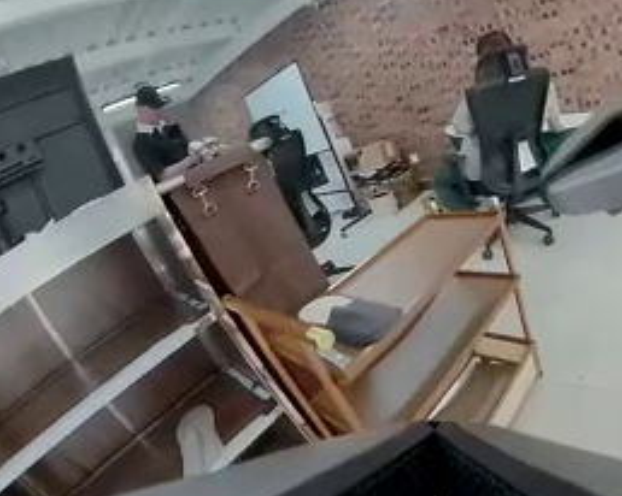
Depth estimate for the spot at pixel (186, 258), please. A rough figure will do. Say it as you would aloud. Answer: Seventy-seven centimetres.
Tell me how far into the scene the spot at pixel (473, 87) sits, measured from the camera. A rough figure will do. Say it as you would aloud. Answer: One hundred fifty-eight centimetres.
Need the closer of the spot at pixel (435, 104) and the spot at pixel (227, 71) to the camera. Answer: The spot at pixel (435, 104).
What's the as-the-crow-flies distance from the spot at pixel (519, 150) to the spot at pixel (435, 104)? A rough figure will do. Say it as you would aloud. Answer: One hundred ninety-six centimetres.
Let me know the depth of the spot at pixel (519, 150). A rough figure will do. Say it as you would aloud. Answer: One hundred sixty-eight centimetres.
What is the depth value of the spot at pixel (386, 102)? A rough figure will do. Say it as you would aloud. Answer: Three hundred eighty-two centimetres.
